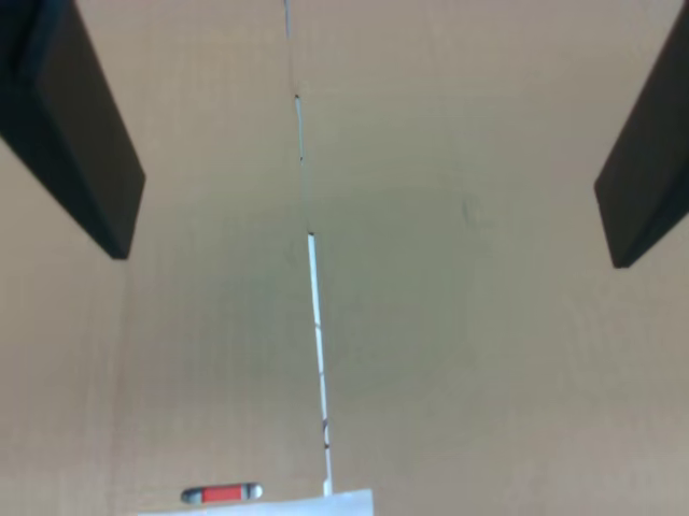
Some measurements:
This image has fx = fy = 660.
If you measured from the camera, would point (556, 91) or point (606, 341) be closer?
=> point (606, 341)
How far from the camera would you say point (505, 152) is?
=> 32.4 cm
Along the viewing direction, how far away is point (127, 146)?
=> 11.4 cm
Which object has the greater depth, point (151, 483) or point (643, 354)?
=> point (643, 354)
Estimate depth: point (115, 325).
=> 26.5 cm
